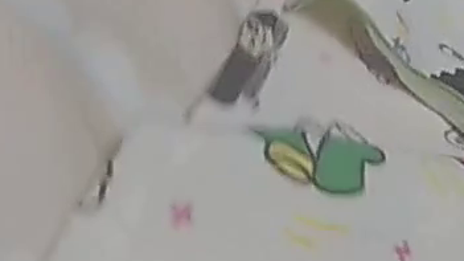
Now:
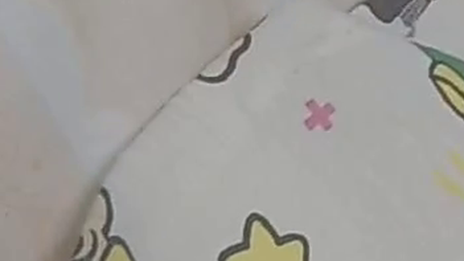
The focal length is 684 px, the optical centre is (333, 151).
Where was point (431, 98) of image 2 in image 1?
[271, 175]
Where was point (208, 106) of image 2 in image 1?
[91, 232]
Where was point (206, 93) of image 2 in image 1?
[88, 221]
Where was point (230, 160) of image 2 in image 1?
out of view
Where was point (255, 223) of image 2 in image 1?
out of view
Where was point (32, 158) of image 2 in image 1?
out of view
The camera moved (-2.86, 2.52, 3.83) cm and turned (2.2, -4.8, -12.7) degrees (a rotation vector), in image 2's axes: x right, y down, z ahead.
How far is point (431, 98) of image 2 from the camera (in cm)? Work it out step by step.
Match in image 1: (271, 175)
Lens distortion: small
Without the rotation = (271, 175) rotated by (-2.2, 4.8, 12.7) degrees = (321, 193)
Shift in x = 321 − 431 = -110 px
Pixels from centre = 321 − 333 = -12 px
Depth = (focal length × move right − pixels from centre × move ahead) ÷ shift = (684 × (-2.86) − (-12) × 3.83) ÷ (-110) = (-1956.24 − (-45.96)) ÷ (-110) = -1910.28 ÷ (-110) = 17.4 cm
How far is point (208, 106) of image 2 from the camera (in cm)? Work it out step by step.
Match in image 1: (91, 232)
Lens distortion: too large to triangulate
Depth by eye ≈ 15.3 cm
